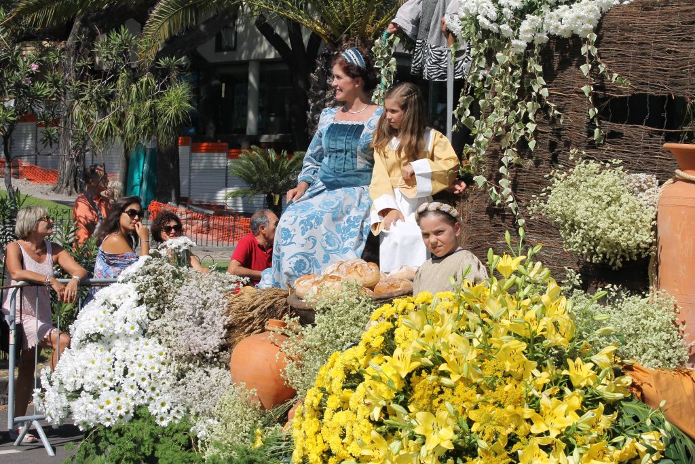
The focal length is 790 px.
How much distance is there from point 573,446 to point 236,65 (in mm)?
23755

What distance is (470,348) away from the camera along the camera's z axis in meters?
2.55

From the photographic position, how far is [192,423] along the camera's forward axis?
4066 millimetres

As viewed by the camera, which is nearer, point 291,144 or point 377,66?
point 377,66

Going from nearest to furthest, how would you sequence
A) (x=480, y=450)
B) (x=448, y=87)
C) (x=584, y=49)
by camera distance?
1. (x=480, y=450)
2. (x=584, y=49)
3. (x=448, y=87)

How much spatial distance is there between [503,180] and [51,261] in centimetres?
361

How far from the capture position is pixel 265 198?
57.6 ft

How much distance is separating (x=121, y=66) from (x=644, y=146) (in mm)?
8524

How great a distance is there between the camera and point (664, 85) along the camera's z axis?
12.6 ft

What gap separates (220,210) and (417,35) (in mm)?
15747

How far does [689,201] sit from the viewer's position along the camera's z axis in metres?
3.47

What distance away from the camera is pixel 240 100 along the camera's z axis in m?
25.2

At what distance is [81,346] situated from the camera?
4.28 metres

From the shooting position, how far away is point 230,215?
1933 centimetres

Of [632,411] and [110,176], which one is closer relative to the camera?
[632,411]

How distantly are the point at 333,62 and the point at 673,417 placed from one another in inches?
129

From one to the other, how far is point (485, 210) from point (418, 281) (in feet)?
2.72

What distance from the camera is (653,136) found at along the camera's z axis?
3.92 meters

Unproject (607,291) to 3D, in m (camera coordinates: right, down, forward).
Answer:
(1.30, 0.30, 3.94)

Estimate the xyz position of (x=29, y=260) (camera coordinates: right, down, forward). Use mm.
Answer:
(-2389, 214, 5914)

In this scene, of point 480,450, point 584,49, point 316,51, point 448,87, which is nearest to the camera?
point 480,450

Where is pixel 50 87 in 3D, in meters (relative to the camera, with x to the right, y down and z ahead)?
(-3.61, -1.75, 9.58)
